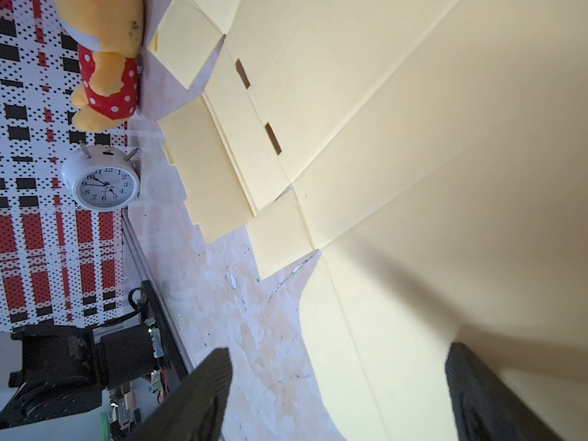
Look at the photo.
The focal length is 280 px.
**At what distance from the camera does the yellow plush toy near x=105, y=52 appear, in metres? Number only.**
0.361

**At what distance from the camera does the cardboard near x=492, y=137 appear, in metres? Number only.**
0.074

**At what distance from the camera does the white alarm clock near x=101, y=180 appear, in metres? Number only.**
0.453

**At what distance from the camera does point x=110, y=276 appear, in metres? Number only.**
0.694

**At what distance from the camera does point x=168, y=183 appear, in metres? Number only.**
0.356

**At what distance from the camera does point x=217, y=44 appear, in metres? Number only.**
0.203

